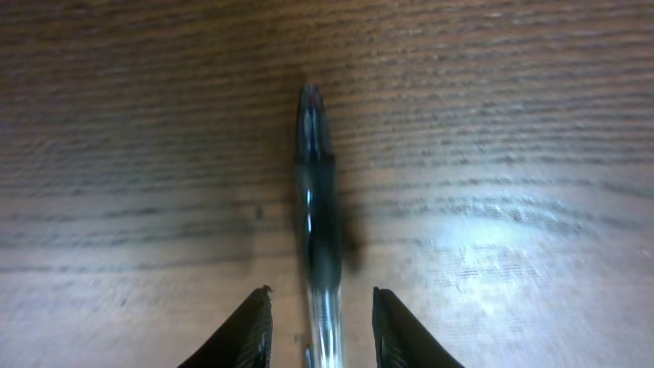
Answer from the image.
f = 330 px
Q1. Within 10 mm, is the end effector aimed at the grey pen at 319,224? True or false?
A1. False.

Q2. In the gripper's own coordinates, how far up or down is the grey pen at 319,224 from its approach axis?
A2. 2.2 cm up.

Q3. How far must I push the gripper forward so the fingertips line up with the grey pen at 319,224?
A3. 0.8 cm.

